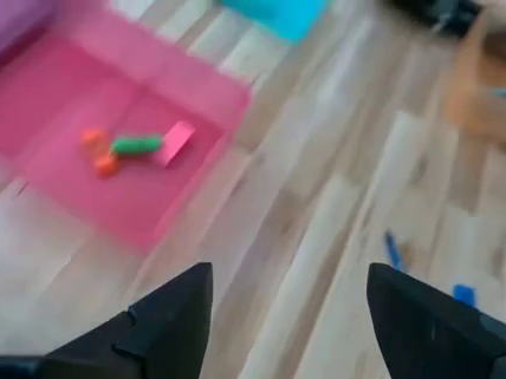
**Tell me how far into the scene the pink bin at <43, 70> sits, measured from the camera. Measure in mm. Digits only.**
408

**The pink bin at <43, 70> relative to the end effector axis, up/down, as seen from the wrist camera (mm)? Digits only. Positive means down.**
-64

**Compared with the jaws, is the pink bin at <43, 70> on the left or the right?**
left

